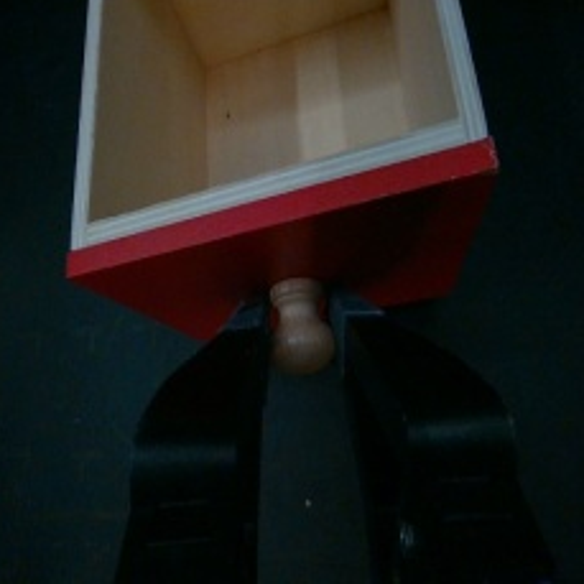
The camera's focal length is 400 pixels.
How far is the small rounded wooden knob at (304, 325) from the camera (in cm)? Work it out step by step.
Real size ≈ 1.7 cm
Edges: (275, 327), (328, 325)
Size in pixels = √((328 - 275)² + (327 - 325)²) = 53 px
Distance from the camera = focal length · real size / size in pixels = 400 · 1.7 / 53 = 12.8 cm
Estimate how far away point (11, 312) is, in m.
0.25
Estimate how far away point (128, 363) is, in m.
0.22
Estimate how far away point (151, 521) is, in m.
0.07
